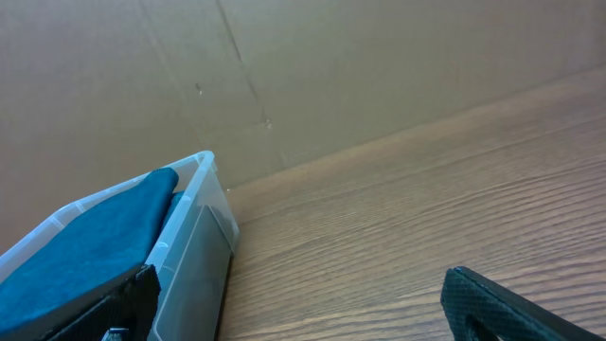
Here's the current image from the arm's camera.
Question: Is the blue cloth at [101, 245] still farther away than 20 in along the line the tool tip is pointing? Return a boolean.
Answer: false

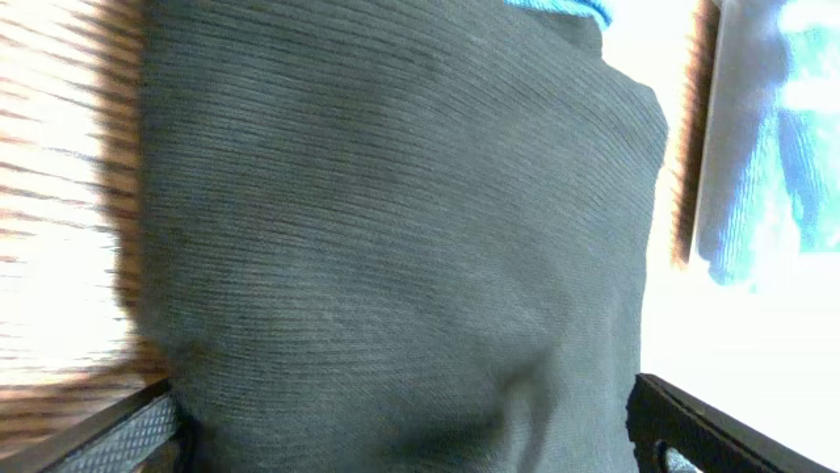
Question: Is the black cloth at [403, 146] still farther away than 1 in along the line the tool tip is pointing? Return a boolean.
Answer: false

